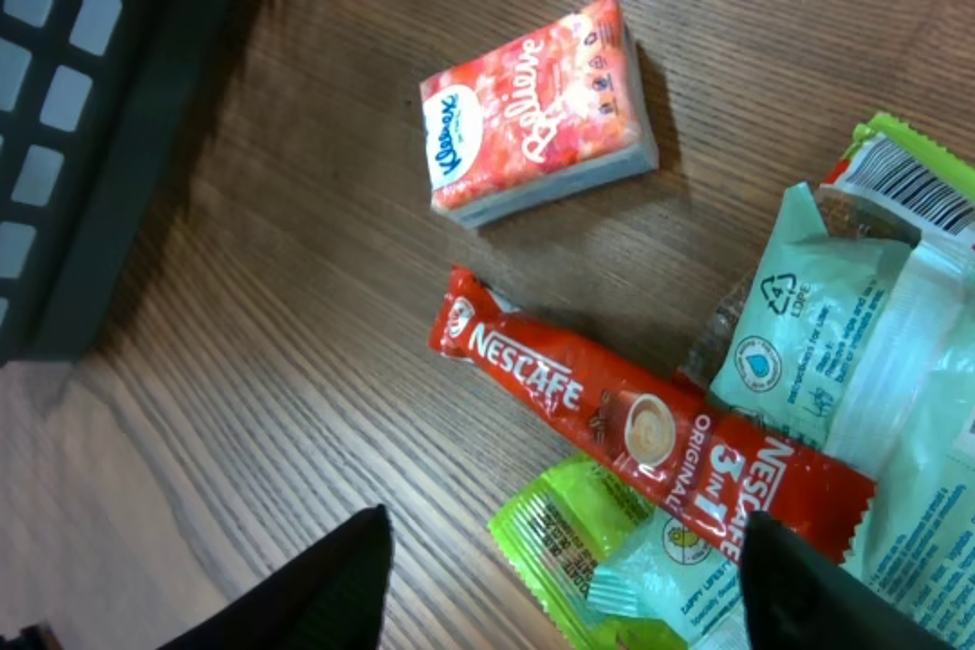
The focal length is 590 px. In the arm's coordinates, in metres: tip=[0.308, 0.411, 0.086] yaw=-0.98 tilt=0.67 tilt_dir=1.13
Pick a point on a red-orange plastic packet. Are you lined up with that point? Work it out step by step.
Red-orange plastic packet: at (721, 470)
Going straight down, the gripper lands at: (650, 492)
Offset right in the picture ≈ 0.019 m
Offset up in the picture ≈ 0.007 m
Picture right, in the arm's axes = (cos(yaw), sin(yaw)) = (cos(-0.98), sin(-0.98)) = (0.557, -0.830)
Picture up, in the arm's axes = (-sin(yaw), cos(yaw)) = (0.830, 0.557)
Move = offset right * picture right + offset up * picture up = 0.019 * (0.557, -0.830) + 0.007 * (0.830, 0.557) = (0.016, -0.012) m
New position = tip + move = (0.308, 0.411) + (0.016, -0.012) = (0.324, 0.399) m
Distance to move = sqrt(0.016^2 + (-0.012)^2) = 0.02000 m
Lined up (within 0.02 m)? 0.02000 >= 0.02, so no
